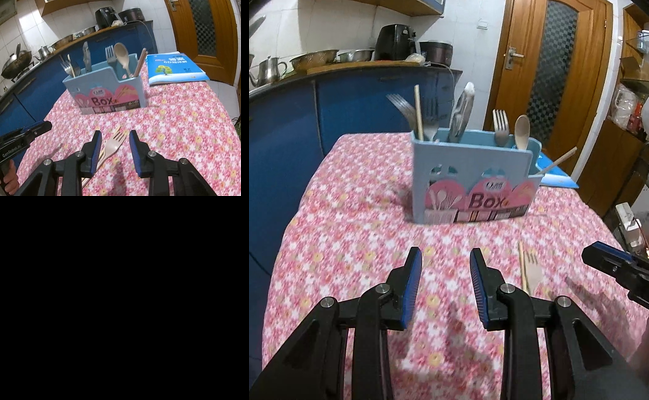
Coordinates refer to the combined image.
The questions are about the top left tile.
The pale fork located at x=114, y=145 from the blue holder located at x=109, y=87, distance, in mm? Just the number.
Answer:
119
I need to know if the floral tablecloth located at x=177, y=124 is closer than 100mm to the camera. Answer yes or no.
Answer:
no
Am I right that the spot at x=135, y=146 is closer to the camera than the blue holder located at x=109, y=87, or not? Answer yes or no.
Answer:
yes
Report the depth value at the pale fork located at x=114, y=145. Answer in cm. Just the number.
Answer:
19.1
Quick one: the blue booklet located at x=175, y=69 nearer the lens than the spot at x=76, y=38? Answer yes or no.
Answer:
yes
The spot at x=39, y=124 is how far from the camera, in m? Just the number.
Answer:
0.148
